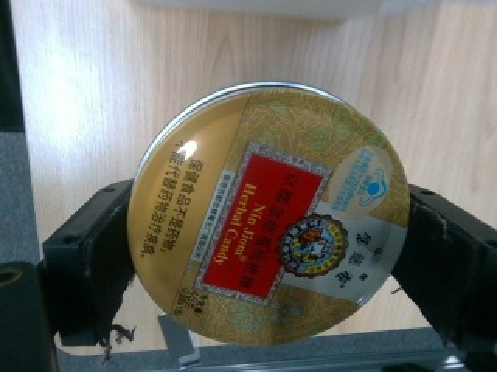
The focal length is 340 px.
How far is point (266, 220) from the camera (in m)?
0.08
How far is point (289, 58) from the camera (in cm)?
23.2
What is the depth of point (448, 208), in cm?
8.2
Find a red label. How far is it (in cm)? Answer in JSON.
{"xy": [277, 189], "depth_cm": 7.6}
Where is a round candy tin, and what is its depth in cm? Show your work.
Pixel: (267, 217)
Opposite edges: (133, 187), (403, 241)
Size in the image = √((403 − 133)² + (241 − 187)²) = 275 px
Physical size ≈ 6.7 cm
Distance from the camera = focal length × physical size / size in the image = 340 × 6.7 / 275 = 8.3 cm
